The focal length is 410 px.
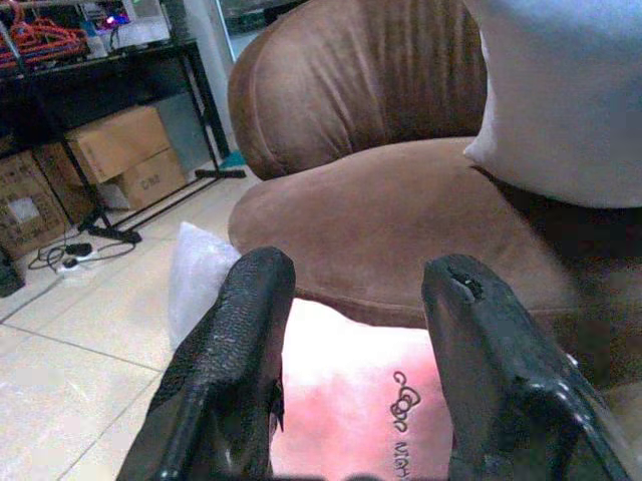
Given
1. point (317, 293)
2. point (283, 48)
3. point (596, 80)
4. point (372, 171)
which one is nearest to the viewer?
point (596, 80)

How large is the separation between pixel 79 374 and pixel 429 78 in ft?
3.540

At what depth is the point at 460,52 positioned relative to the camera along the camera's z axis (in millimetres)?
774

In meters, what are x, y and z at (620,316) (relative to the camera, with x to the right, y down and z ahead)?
(0.296, 0.074, 0.405)

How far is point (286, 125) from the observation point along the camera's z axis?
80.1cm

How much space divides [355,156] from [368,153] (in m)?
0.028

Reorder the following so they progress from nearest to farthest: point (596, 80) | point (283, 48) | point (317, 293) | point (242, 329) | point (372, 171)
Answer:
1. point (242, 329)
2. point (596, 80)
3. point (317, 293)
4. point (372, 171)
5. point (283, 48)

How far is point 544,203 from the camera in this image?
0.484m

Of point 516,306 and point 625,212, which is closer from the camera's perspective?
point 516,306

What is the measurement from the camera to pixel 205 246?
63.3 centimetres

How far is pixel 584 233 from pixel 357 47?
0.598 m

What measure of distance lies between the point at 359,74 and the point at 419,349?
63.7 centimetres

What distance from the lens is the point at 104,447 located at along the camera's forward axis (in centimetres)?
81.2

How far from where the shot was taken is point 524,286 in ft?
1.372

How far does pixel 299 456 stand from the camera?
466 millimetres

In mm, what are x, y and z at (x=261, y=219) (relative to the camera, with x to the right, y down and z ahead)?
(-101, -35, 650)

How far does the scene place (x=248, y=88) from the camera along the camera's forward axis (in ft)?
2.560

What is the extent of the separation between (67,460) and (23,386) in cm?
33.9

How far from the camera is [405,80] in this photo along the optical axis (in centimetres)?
83.0

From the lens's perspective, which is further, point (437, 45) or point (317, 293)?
point (437, 45)

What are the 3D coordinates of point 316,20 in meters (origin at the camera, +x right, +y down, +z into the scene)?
(-0.017, -0.456, 0.829)

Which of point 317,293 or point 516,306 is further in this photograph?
point 317,293

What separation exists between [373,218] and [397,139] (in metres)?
0.406
